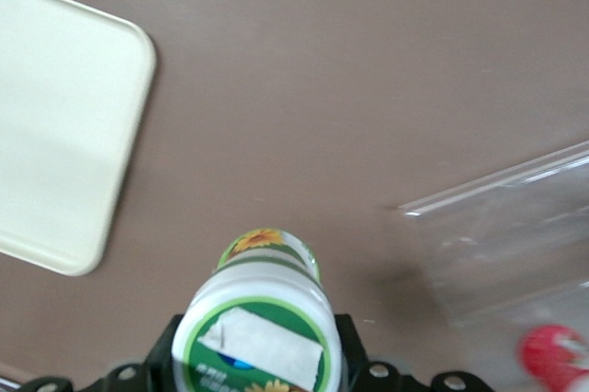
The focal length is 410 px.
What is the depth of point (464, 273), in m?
0.42
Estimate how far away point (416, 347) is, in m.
0.44
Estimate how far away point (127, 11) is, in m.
0.39
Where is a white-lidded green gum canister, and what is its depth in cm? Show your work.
Location: (257, 343)
Opposite edges: (172, 358), (333, 320)
Size in the image = sqrt((333 - 172)^2 + (358 - 320)^2) = 165 px
Real size: about 5.0 cm
Distance from the camera = focal length * real size / size in the image = 410 * 5.0 / 165 = 12.4 cm
